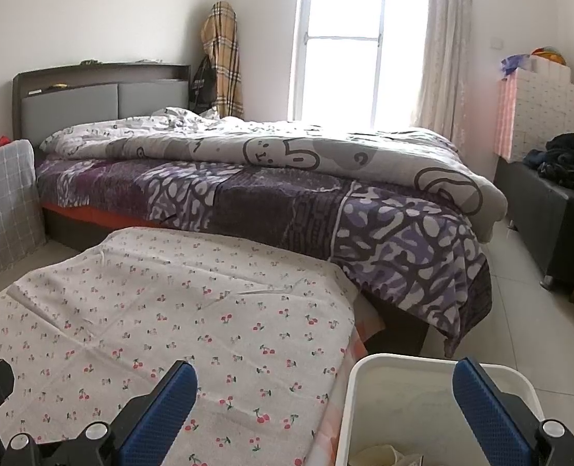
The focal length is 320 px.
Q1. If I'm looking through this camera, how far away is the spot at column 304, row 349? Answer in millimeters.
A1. approx. 337 millimeters

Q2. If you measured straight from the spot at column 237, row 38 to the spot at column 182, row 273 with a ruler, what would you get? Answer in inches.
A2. approx. 113.2 inches

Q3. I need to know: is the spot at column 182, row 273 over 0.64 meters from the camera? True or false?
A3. false

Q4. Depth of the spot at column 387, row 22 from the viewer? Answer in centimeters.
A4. approx. 213.8 centimeters

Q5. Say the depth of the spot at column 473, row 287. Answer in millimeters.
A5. approx. 501 millimeters

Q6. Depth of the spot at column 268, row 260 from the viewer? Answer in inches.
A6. approx. 20.6 inches

